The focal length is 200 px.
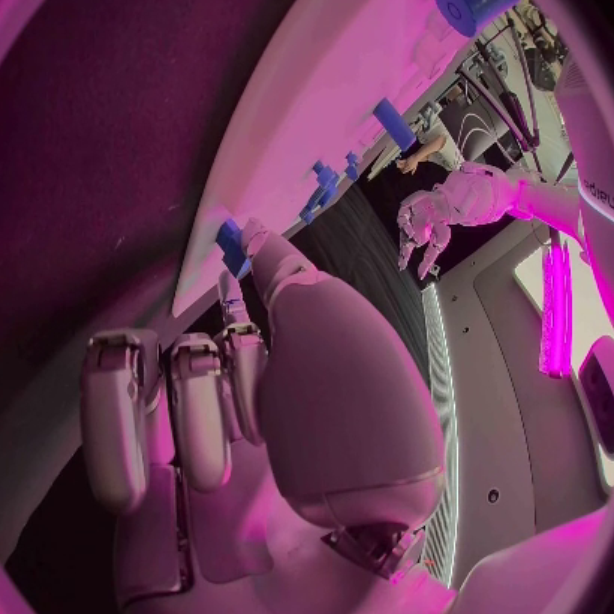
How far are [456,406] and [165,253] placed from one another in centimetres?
202.2

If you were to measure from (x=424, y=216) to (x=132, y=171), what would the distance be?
42.4 centimetres

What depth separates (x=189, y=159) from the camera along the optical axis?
6.3 centimetres

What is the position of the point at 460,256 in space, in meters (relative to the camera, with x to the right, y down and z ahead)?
(2.209, -0.579, 2.431)

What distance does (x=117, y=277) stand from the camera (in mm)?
66

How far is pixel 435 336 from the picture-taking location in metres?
2.095

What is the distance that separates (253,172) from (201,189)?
0.029m

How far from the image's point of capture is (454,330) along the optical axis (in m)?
1.923

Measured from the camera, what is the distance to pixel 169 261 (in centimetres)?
10.2

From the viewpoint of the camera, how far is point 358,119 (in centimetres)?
12.4

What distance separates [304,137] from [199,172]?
53mm

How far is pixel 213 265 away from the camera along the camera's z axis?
16.1 cm

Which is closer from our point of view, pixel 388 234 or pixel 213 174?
pixel 213 174

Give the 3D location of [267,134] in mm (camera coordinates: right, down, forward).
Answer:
(-14, -54, 67)

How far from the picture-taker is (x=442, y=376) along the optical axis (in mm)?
1690

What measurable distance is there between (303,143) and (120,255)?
97 millimetres

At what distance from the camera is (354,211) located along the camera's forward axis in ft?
6.320

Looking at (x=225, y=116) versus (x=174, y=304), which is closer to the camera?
(x=225, y=116)

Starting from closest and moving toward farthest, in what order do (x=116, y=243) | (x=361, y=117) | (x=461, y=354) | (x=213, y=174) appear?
(x=116, y=243) → (x=213, y=174) → (x=361, y=117) → (x=461, y=354)

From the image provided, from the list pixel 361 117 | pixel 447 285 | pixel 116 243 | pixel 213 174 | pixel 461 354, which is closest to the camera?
pixel 116 243

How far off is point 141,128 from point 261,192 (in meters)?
0.071

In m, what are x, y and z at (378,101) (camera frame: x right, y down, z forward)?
(0.057, -0.124, 0.119)

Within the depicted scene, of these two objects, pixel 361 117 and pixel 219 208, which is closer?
pixel 219 208
